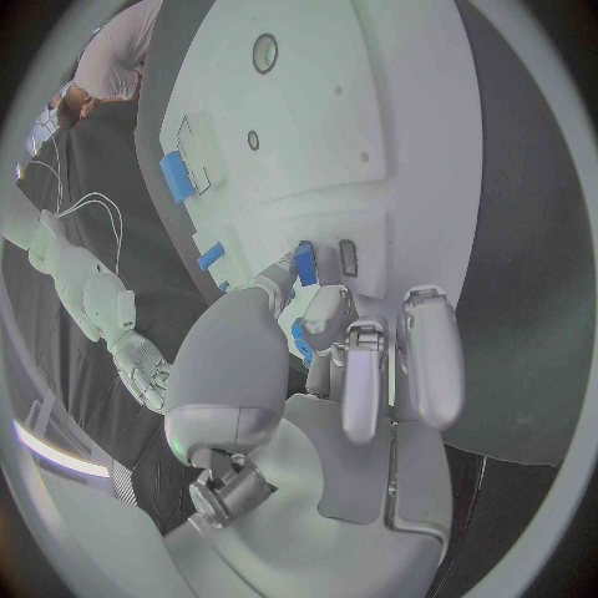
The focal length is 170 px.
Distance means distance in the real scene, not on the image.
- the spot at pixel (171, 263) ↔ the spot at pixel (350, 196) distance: 116.8 centimetres
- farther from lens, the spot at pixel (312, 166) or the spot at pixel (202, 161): the spot at pixel (202, 161)
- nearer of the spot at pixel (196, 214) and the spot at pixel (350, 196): the spot at pixel (350, 196)
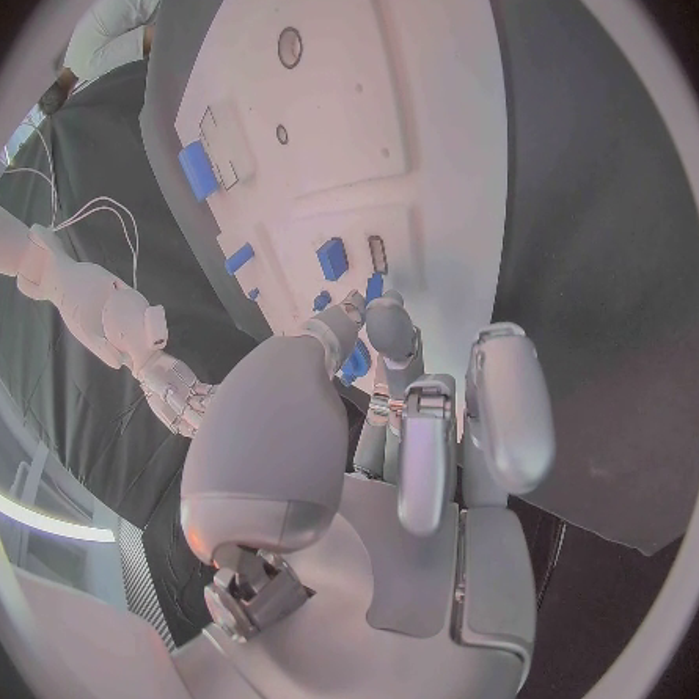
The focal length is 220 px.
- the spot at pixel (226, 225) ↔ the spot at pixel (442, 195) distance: 30.6 centimetres
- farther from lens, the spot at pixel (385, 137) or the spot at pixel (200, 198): the spot at pixel (200, 198)
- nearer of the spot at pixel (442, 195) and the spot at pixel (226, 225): the spot at pixel (442, 195)
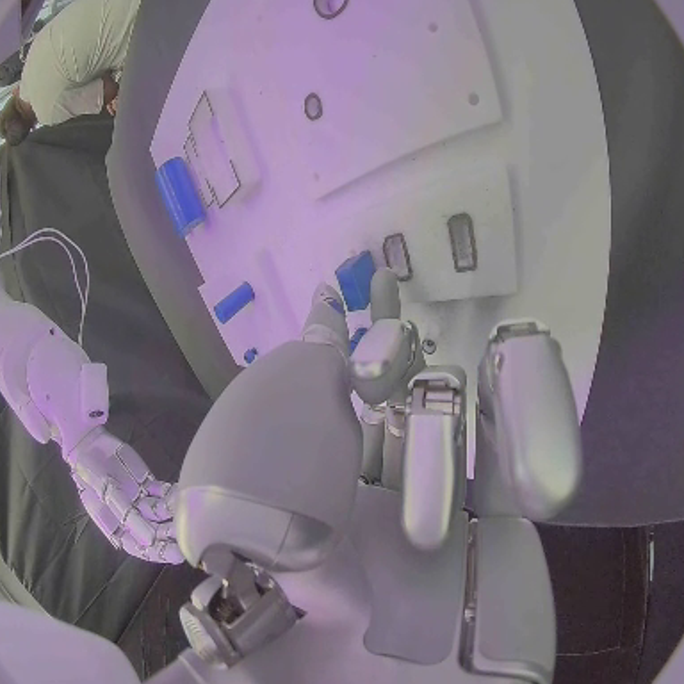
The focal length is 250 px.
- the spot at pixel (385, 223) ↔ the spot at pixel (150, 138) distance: 32.9 centimetres
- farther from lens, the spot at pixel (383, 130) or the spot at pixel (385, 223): the spot at pixel (385, 223)
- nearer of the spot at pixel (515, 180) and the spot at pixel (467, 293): the spot at pixel (515, 180)
